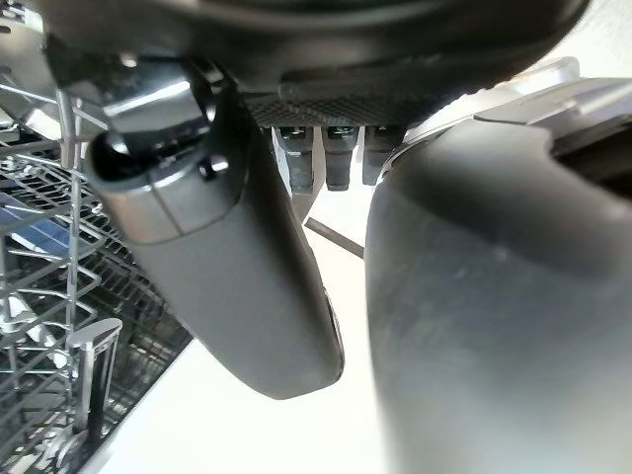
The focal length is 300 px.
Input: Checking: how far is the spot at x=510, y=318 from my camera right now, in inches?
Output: Roughly 2.0 in from the viewpoint.
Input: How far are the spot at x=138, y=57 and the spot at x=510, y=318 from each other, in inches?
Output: approx 2.7 in
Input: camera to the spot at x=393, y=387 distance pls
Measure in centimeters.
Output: Roughly 6.8 cm from the viewpoint.
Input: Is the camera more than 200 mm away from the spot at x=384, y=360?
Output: No.
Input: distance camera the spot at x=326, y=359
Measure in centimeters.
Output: 7.2 cm or so.
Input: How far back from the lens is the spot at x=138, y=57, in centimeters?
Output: 3.9 cm, roughly.
